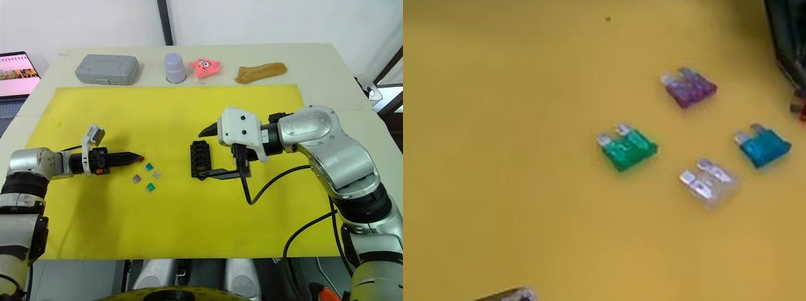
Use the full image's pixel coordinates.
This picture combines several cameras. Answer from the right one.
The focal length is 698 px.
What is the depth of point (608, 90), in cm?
27.3
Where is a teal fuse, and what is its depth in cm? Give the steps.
Pixel: (761, 145)
Edge pixels: (749, 129), (777, 161)
Size in pixels = √((777 − 749)² + (161 − 129)²) = 43 px
Physical size ≈ 1.8 cm
Distance = focal length × physical size ÷ size in pixels = 698 × 1.8 ÷ 43 = 29.2 cm
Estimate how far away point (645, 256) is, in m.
0.239
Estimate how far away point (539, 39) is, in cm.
27.9
